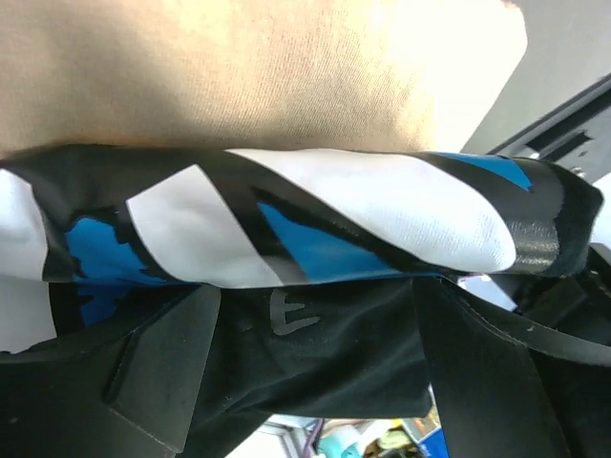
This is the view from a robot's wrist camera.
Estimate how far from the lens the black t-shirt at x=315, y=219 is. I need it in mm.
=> about 82 mm
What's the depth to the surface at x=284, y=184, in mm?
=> about 82 mm
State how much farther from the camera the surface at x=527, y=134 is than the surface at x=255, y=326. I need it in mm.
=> about 104 mm
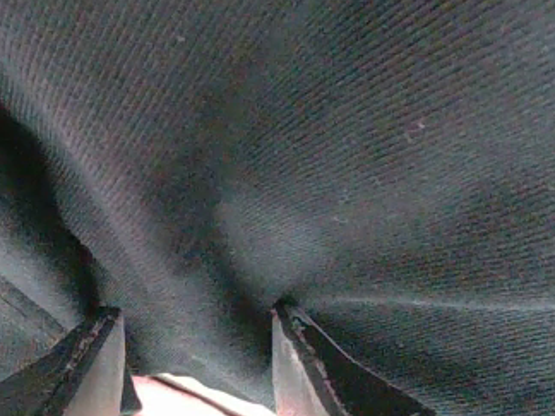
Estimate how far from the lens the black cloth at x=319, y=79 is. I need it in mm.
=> about 87 mm
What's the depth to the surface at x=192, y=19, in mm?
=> about 82 mm
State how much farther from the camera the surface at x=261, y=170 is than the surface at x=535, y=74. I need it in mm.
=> about 27 mm
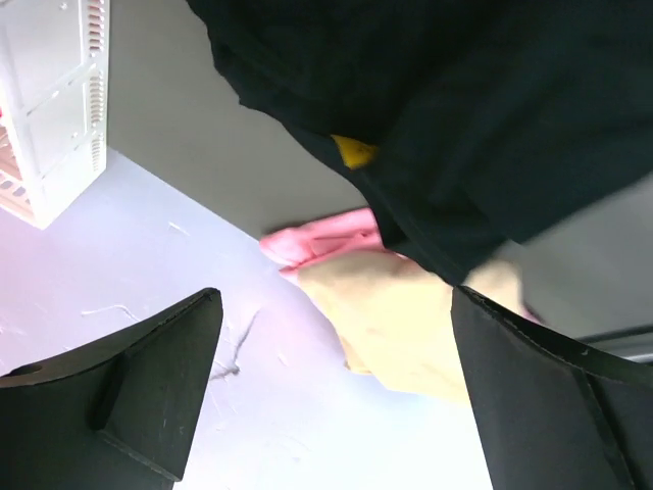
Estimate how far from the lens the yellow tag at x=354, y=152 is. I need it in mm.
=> about 235 mm
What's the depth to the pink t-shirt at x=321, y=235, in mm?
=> about 351 mm
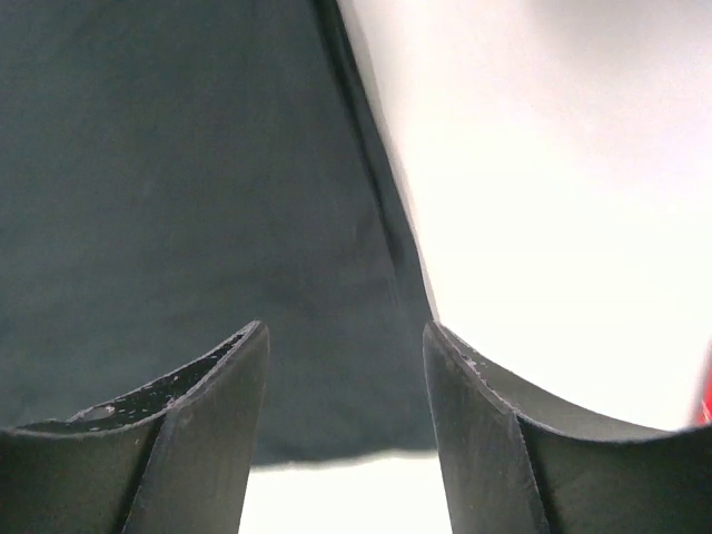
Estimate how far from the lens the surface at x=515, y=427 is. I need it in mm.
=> about 69 mm
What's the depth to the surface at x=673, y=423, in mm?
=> about 265 mm
